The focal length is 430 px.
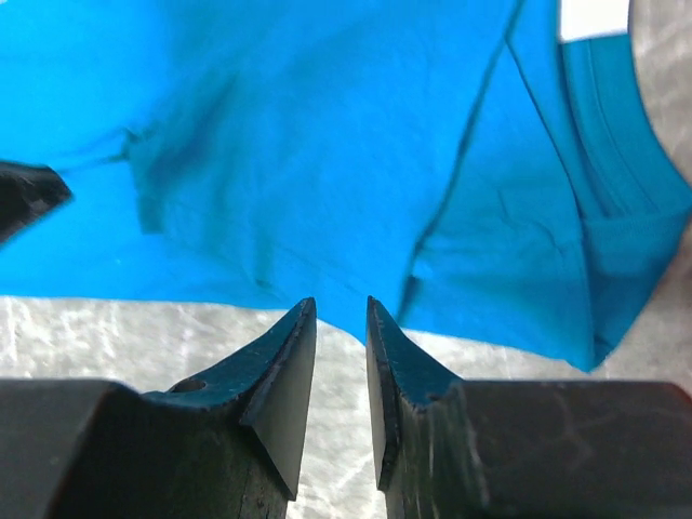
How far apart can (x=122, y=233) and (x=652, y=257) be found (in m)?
0.301

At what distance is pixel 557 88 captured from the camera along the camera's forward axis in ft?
0.548

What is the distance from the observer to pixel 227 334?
0.904 feet

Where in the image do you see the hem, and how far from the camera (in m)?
[373, 323], 0.120 m

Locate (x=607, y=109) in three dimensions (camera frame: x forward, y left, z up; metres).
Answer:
(0.163, -0.098, 0.057)

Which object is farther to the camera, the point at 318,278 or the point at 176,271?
the point at 176,271

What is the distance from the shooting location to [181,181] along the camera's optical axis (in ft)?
0.833

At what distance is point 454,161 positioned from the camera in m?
0.190

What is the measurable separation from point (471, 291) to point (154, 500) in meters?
0.172

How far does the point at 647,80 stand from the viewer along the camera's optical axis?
158mm

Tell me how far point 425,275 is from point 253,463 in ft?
0.485

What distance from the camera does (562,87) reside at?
16.6cm

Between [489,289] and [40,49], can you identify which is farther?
[40,49]

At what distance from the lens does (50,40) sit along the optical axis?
27.4 centimetres

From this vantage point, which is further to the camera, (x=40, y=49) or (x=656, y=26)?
(x=40, y=49)

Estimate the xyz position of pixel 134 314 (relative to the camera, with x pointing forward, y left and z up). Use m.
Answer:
(0.308, 0.160, -0.041)

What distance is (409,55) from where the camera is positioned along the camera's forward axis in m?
0.187

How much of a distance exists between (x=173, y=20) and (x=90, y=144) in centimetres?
10.7
